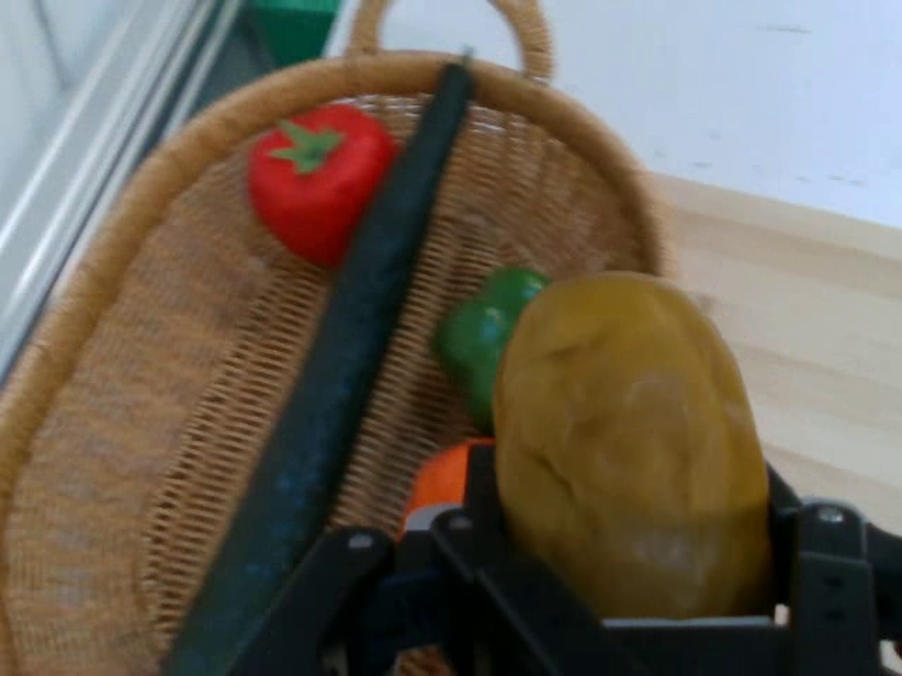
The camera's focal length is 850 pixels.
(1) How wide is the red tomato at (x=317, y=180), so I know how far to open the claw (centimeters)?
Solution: Around 6.3 cm across.
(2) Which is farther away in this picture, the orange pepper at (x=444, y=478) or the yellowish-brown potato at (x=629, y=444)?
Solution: Looks like the orange pepper.
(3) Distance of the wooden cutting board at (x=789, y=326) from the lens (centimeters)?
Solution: 42.1 cm from the camera.
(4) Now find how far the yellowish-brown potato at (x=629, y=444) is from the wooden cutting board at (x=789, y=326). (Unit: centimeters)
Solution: 31.6 cm
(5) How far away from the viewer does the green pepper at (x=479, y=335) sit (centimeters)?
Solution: The camera is 33.4 cm from the green pepper at (x=479, y=335).
